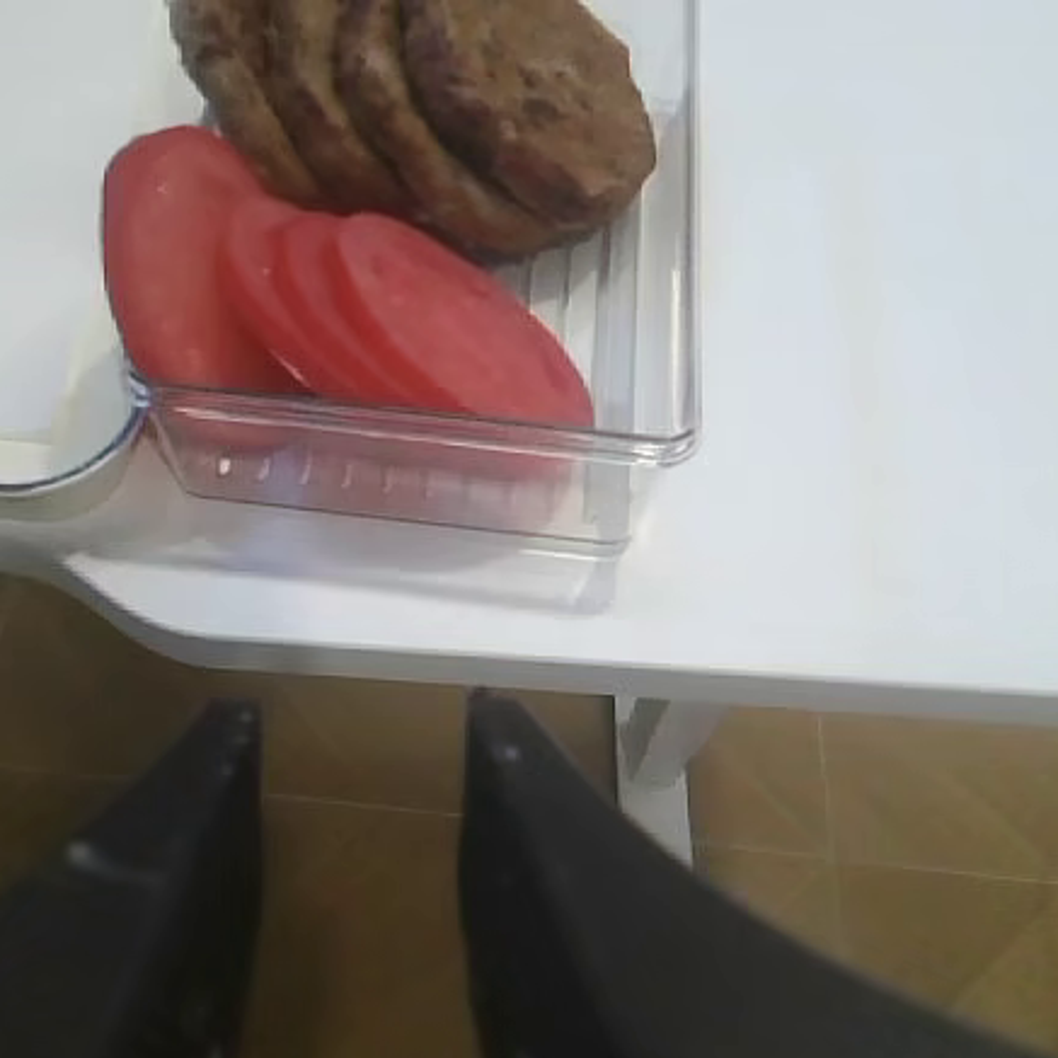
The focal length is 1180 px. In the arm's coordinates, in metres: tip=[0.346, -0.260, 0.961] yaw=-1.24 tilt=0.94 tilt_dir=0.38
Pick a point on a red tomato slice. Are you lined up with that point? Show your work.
Red tomato slice: at (175, 182)
Spot straight below the gripper: (409, 1035)
Gap right in the image ≈ -0.050 m
Gap up in the image ≈ 0.180 m
Image right, in the arm's axes = (cos(yaw), sin(yaw)) = (cos(-1.24), sin(-1.24)) = (0.325, -0.946)
Image up, in the arm's axes = (-sin(yaw), cos(yaw)) = (0.946, 0.325)
Move = gap right * image right + gap up * image up = -0.050 * (0.325, -0.946) + 0.180 * (0.946, 0.325) = (0.154, 0.106) m
New position = tip + move = (0.346, -0.260) + (0.154, 0.106) = (0.500, -0.154) m
Distance to move = sqrt(0.154^2 + 0.106^2) = 0.187 m
Lined up (within 0.02 m)? 0.187 >= 0.02, so no
